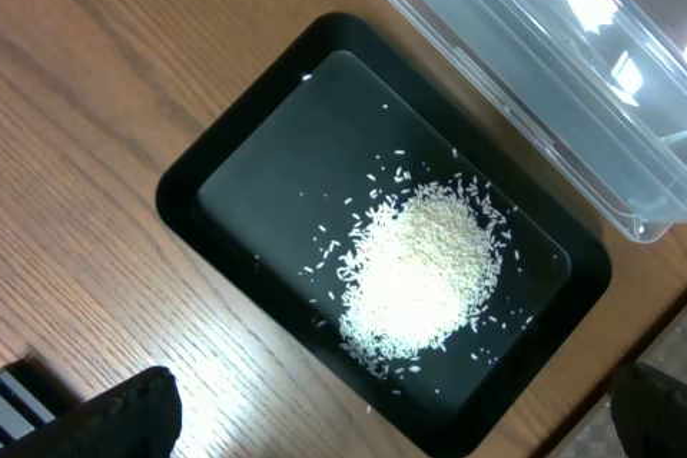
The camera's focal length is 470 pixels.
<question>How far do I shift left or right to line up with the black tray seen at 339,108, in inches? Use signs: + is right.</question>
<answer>-1.6</answer>
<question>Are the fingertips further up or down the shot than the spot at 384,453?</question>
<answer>up</answer>
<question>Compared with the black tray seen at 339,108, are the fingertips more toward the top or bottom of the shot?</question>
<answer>bottom</answer>
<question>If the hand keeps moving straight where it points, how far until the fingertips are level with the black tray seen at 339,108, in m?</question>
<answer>0.281</answer>
